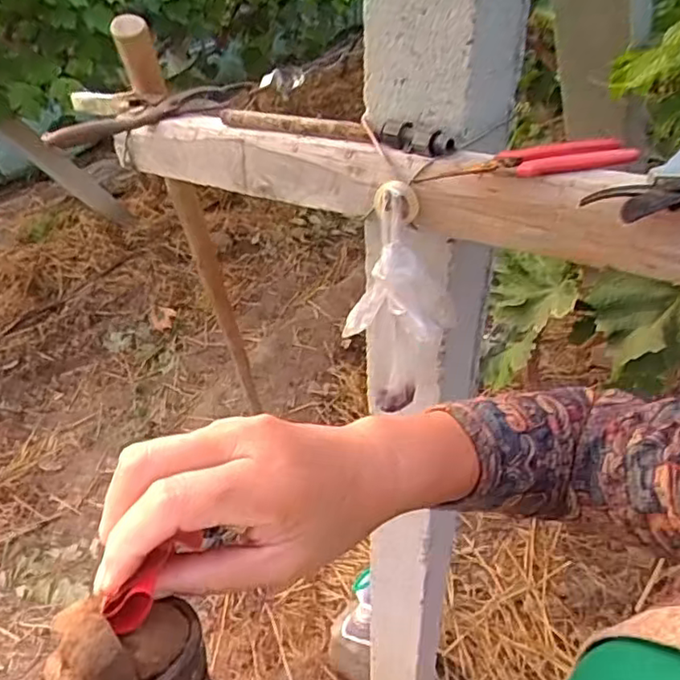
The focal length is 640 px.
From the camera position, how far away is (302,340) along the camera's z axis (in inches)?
106.72

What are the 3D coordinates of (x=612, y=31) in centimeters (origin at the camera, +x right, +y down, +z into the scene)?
(39.4, -44.6, 92.5)

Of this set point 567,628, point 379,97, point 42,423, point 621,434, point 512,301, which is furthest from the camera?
point 42,423

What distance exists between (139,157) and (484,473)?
561 millimetres

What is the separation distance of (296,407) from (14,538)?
0.966m

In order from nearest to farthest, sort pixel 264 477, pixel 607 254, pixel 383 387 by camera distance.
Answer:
pixel 264 477 < pixel 607 254 < pixel 383 387

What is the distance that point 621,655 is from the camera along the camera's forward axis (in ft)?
0.982

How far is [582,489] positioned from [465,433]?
107 millimetres

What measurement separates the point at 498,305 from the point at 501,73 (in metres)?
0.680

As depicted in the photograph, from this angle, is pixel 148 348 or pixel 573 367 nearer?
pixel 573 367

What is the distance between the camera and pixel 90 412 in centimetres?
238.8

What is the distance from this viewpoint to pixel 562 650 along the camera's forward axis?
1494 mm

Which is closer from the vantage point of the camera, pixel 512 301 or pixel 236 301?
pixel 512 301

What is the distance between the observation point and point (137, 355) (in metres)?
2.665

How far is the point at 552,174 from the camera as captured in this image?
1.595 ft

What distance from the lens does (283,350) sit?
8.667 feet

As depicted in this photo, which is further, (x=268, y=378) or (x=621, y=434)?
(x=268, y=378)

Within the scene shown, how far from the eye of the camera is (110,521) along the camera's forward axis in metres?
0.243

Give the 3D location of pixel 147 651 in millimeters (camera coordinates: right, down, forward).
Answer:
(-71, 116, 237)

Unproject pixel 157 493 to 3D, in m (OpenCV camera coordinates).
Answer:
(-0.066, 0.056, 0.232)

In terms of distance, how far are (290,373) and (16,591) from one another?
1.163 metres

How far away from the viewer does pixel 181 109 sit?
707mm

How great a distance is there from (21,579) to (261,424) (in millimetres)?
1870
